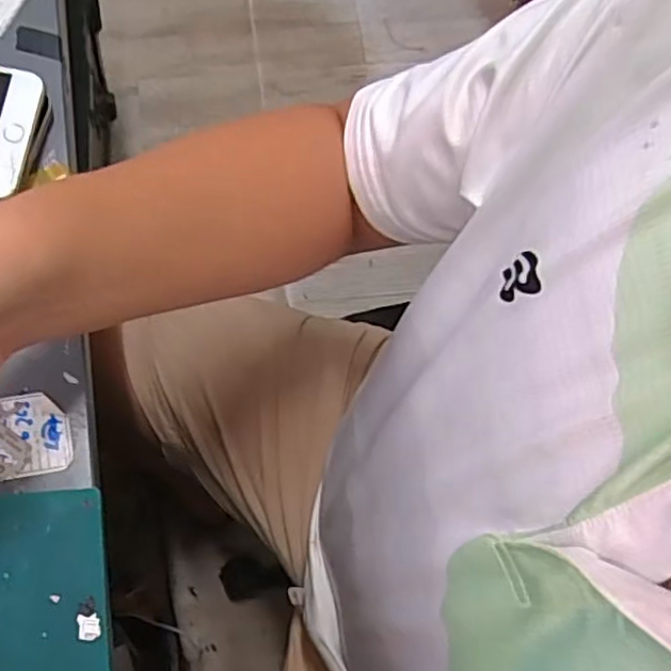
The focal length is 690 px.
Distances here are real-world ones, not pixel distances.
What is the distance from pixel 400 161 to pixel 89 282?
168mm

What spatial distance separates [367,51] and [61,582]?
120.9cm

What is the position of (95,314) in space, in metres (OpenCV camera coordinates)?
(-0.103, -0.009, 0.277)

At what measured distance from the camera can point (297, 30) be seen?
4.393ft

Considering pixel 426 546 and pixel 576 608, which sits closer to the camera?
pixel 576 608

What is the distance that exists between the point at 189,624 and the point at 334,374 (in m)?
0.57

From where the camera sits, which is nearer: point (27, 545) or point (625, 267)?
point (625, 267)

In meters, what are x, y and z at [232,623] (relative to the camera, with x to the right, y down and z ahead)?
(-0.156, 0.421, 0.974)

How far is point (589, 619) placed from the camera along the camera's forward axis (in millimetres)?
257

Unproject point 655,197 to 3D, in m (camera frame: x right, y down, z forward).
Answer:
(0.097, -0.043, 0.245)

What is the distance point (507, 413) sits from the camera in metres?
0.29

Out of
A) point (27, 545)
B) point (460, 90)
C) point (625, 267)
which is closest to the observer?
point (625, 267)

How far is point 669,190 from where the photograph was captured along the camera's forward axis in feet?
0.79

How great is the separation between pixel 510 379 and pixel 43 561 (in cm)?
21.2

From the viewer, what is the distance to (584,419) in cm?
26.1

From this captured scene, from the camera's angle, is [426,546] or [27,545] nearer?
[27,545]

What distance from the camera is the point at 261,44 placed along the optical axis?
4.317 ft

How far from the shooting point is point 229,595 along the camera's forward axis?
98.2 centimetres

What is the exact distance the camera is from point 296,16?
1.35 m

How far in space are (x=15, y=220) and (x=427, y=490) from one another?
0.23 m

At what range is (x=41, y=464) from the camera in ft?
1.01

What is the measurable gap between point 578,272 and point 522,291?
0.03 meters

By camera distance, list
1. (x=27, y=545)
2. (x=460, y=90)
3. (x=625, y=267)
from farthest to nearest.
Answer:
(x=460, y=90) → (x=27, y=545) → (x=625, y=267)
